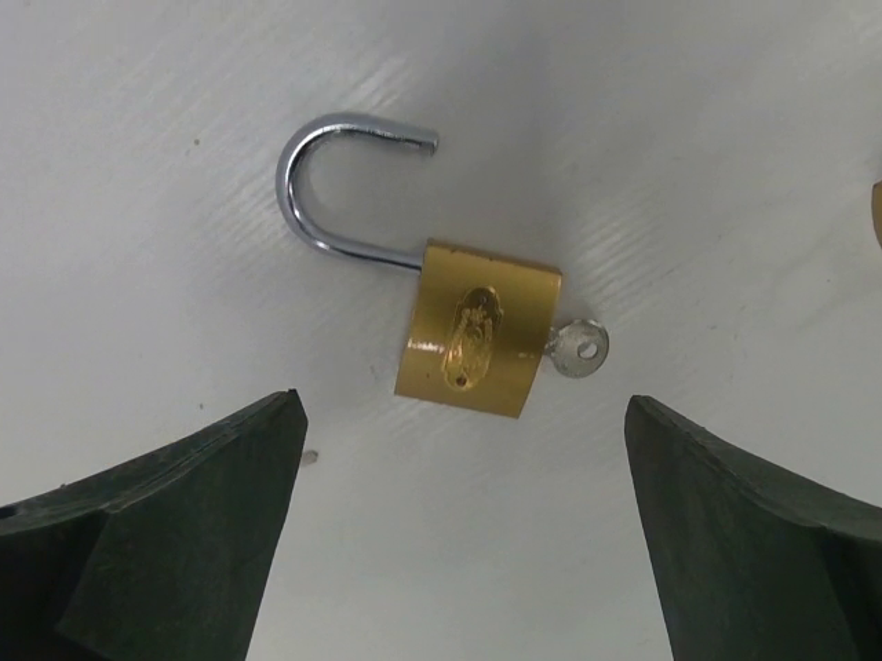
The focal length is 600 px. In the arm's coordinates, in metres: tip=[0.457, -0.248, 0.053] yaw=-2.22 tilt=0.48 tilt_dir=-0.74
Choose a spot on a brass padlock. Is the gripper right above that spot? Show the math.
Brass padlock: pixel (483, 336)
Where the gripper would land: (465, 360)
Error right in the image ≈ 0.005 m
Error up in the image ≈ 0.006 m
Image right, in the arm's axes = (cos(yaw), sin(yaw)) = (cos(-2.22), sin(-2.22)) = (-0.605, -0.797)
Image up, in the arm's axes = (-sin(yaw), cos(yaw)) = (0.797, -0.605)
Move = error right · image right + error up · image up = 0.005 · (-0.605, -0.797) + 0.006 · (0.797, -0.605) = (0.002, -0.008) m
New position = tip + move = (0.457, -0.248) + (0.002, -0.008) = (0.459, -0.256) m
Length of the move = √(0.002² + (-0.008)²) = 0.008 m
Lined up (within 0.02 m)? 0.008 < 0.02, so yes
